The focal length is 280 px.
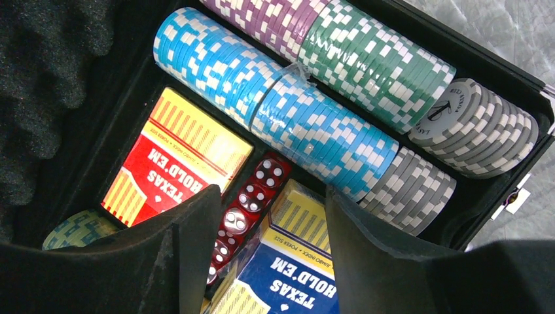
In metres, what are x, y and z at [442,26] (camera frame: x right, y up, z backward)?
(0.076, 0.061, -0.133)

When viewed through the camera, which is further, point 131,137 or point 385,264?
point 131,137

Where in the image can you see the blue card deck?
(294, 275)

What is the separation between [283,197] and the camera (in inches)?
5.92

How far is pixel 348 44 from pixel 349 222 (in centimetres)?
8.3

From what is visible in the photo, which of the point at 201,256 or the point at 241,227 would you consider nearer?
the point at 201,256

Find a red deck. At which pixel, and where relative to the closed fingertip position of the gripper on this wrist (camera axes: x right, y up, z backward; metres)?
[170, 160], offset (-0.063, 0.016, -0.025)

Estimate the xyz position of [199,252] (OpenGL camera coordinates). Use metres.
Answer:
(-0.033, -0.038, -0.111)

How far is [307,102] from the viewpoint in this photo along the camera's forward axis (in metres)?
0.140

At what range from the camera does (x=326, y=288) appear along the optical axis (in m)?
0.152

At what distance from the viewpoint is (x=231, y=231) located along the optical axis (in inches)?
6.70

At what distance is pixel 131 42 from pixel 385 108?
5.56 inches

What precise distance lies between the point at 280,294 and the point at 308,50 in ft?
0.419

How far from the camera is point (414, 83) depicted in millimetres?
127

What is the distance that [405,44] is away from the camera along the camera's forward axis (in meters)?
0.131

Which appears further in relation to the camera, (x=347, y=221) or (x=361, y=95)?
(x=361, y=95)

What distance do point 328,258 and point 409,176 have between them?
0.195ft

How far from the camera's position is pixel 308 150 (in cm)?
14.0

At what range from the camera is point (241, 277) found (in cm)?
15.2
